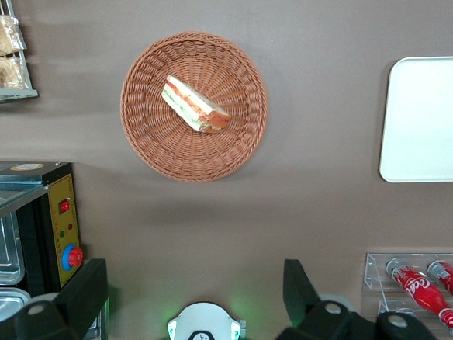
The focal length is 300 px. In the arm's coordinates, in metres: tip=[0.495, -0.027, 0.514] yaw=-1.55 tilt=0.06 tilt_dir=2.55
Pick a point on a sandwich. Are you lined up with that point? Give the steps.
Sandwich: pixel (195, 105)
Spot straight below the gripper: (220, 143)
Offset right in the picture ≈ -0.040 m
Offset up in the picture ≈ 0.082 m
Picture right, in the arm's axes = (cos(yaw), sin(yaw)) = (cos(-1.55), sin(-1.55)) = (0.021, -1.000)
Picture up, in the arm's axes = (-sin(yaw), cos(yaw)) = (1.000, 0.021)
Move = offset right * picture right + offset up * picture up = -0.040 * (0.021, -1.000) + 0.082 * (1.000, 0.021) = (0.081, 0.042) m
Target = tip + move = (0.495, -0.027) + (0.081, 0.042) = (0.576, 0.015) m
Distance to move = sqrt(0.081^2 + 0.042^2) = 0.091 m
Lined up (within 0.02 m)? 0.091 >= 0.02, so no
